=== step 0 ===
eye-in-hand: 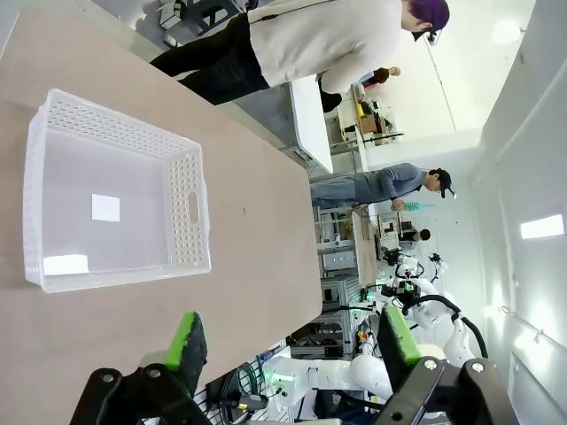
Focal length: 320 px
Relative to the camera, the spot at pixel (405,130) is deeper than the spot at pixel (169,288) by 135.2in.
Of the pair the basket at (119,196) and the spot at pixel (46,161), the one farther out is the basket at (119,196).
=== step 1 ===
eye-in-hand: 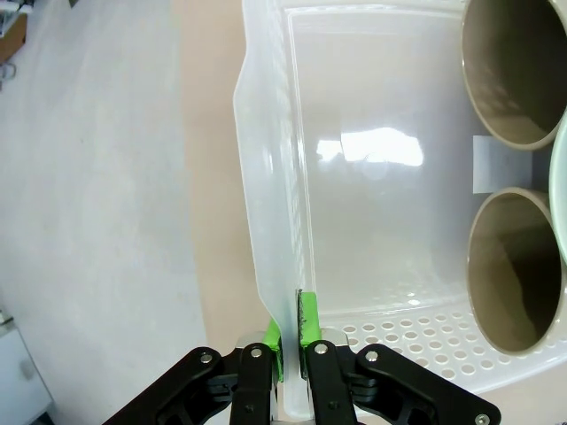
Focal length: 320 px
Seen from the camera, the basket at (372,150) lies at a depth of 8.0in.
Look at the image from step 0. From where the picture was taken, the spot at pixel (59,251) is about 12.7in away.
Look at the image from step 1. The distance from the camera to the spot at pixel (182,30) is 9.0in.
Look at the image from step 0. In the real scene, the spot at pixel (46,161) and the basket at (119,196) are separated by 5.0in, point to point.
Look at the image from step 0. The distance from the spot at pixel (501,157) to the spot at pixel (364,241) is 80.6in.
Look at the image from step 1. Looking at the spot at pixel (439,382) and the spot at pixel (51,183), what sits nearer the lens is the spot at pixel (439,382).
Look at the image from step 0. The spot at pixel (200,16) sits 62.7in from the camera.
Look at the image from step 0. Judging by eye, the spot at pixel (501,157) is 121.1in from the camera.
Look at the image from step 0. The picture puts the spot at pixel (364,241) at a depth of 109.9in.
